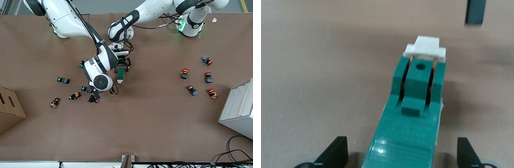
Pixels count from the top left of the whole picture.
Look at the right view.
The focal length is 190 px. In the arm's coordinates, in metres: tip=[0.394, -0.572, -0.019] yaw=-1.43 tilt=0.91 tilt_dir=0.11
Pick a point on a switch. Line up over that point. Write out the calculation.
Switch: at (410, 124)
Spot straight below the gripper: (402, 148)
Error right in the picture: about 0.007 m
Error up in the picture: about 0.000 m
Picture right, in the arm's axes = (cos(yaw), sin(yaw)) = (cos(-1.43), sin(-1.43)) = (0.140, -0.990)
Picture up, in the arm's axes = (-sin(yaw), cos(yaw)) = (0.990, 0.140)
Move = error right * picture right + error up * picture up = 0.007 * (0.140, -0.990) + 0.000 * (0.990, 0.140) = (0.001, -0.007) m
Goal = tip + move = (0.394, -0.572) + (0.001, -0.007) = (0.395, -0.579) m
Distance to move = sqrt(0.001^2 + (-0.007)^2) = 0.007 m
Lined up before moving (within 0.02 m)? 0.007 < 0.02, so yes
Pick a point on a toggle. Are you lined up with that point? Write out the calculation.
Toggle: at (426, 48)
Spot straight below the gripper: (402, 148)
Error right in the picture: about 0.021 m
Error up in the picture: about 0.073 m
Picture right, in the arm's axes = (cos(yaw), sin(yaw)) = (cos(-1.43), sin(-1.43)) = (0.140, -0.990)
Picture up, in the arm's axes = (-sin(yaw), cos(yaw)) = (0.990, 0.140)
Move = error right * picture right + error up * picture up = 0.021 * (0.140, -0.990) + 0.073 * (0.990, 0.140) = (0.075, -0.011) m
Goal = tip + move = (0.394, -0.572) + (0.075, -0.011) = (0.469, -0.583) m
Distance to move = sqrt(0.075^2 + (-0.011)^2) = 0.076 m
Lined up (within 0.02 m)? 0.076 >= 0.02, so no
